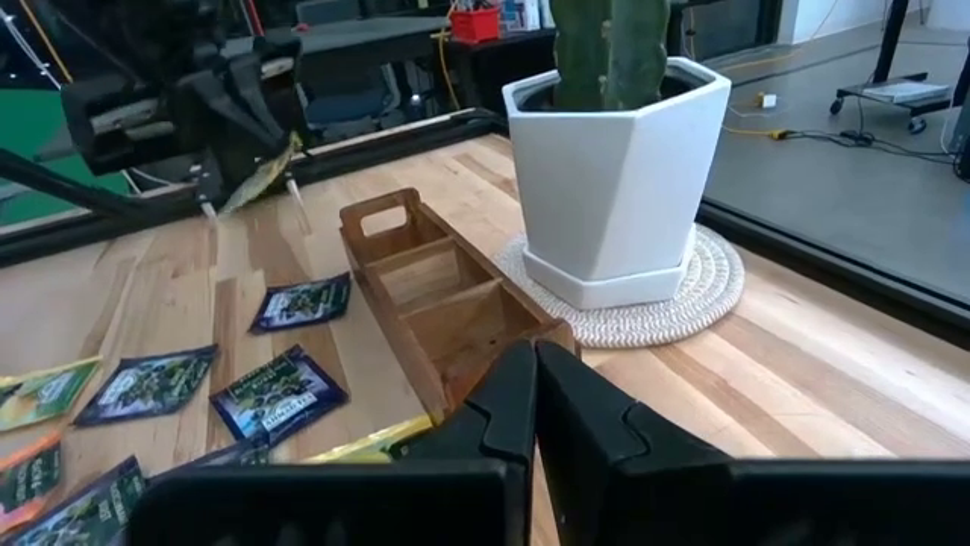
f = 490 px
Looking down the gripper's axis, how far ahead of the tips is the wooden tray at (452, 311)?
7.1 in
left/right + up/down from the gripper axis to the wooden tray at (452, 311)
1.5 in left, then 2.8 in down
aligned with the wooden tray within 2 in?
no
